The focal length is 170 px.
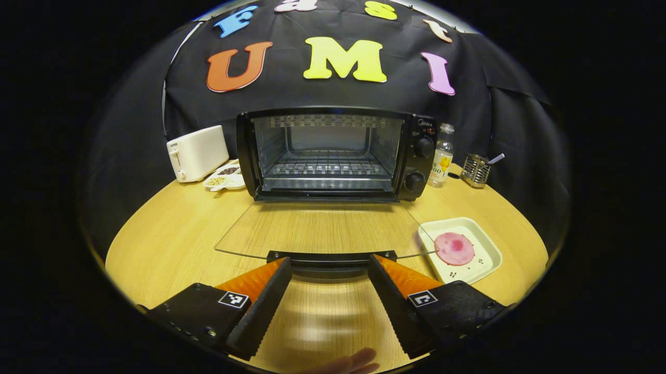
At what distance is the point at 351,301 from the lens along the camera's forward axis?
0.472ft

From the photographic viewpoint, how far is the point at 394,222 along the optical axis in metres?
0.261

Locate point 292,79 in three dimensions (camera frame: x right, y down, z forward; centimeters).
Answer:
(-13.9, -45.0, 45.3)

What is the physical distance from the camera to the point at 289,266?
13.5cm

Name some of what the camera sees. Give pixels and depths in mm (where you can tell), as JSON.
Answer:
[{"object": "black door handle", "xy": [331, 258], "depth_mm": 150}, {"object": "small white divided dish", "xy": [220, 178], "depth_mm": 365}, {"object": "round wooden table", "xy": [166, 234]}, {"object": "white toaster", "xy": [196, 153], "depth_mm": 328}]

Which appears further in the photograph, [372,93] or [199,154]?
[372,93]

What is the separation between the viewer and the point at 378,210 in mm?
292

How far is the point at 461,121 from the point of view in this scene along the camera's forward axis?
0.536m

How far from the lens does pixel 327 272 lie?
14.4 cm

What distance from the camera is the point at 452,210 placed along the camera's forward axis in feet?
0.925

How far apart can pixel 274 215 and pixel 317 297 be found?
0.573ft

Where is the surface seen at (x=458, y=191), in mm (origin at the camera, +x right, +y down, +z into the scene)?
(341, 4, 352)

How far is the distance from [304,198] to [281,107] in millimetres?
173

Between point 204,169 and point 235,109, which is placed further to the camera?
point 235,109

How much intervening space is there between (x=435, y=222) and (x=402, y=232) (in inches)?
2.57

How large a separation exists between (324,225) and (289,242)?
6.5 cm

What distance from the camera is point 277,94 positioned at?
477 millimetres

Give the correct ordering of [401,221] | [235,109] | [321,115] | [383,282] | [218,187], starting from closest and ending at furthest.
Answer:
[383,282], [321,115], [401,221], [218,187], [235,109]
